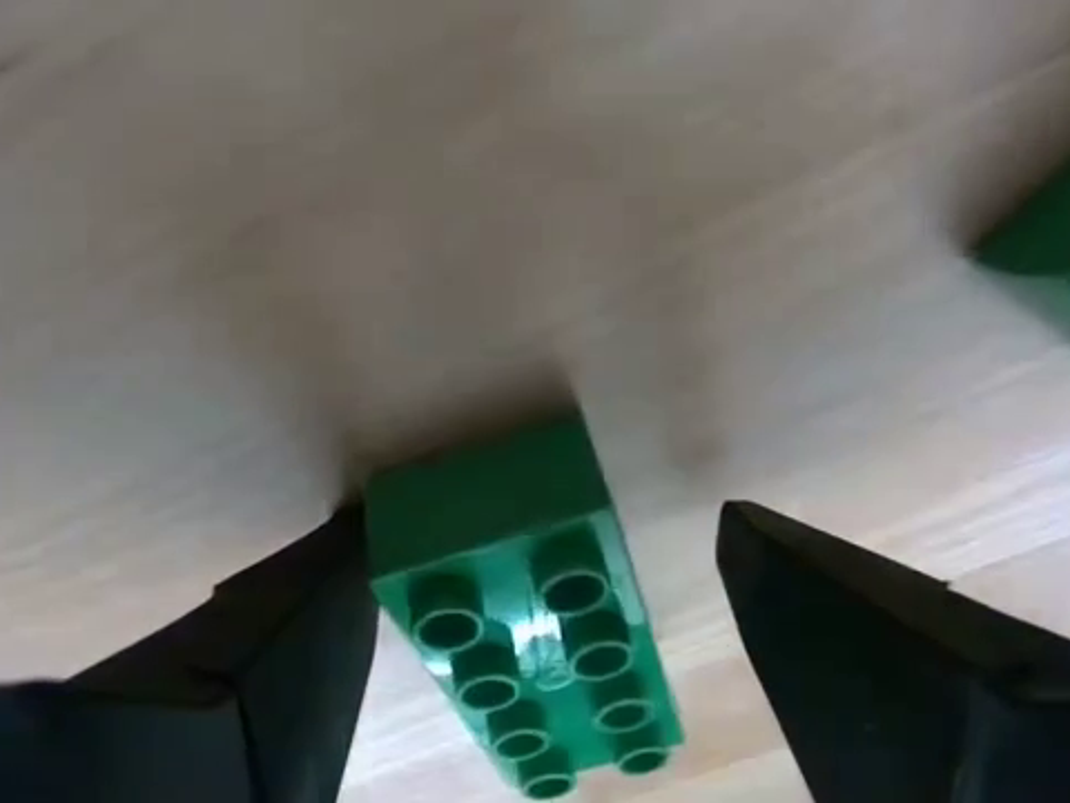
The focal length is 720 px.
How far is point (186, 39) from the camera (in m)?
0.065
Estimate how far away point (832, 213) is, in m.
0.084
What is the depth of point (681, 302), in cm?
8.9
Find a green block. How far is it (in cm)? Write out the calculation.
Position in the image: (520, 592)
Edges: (421, 654), (637, 583)
Size in pixels = sqrt((637 - 421)**2 + (654 - 583)**2) = 227 px
Actual size ~ 2.9 cm
Depth = focal length * actual size / size in pixels = 720 * 2.9 / 227 = 9.2 cm
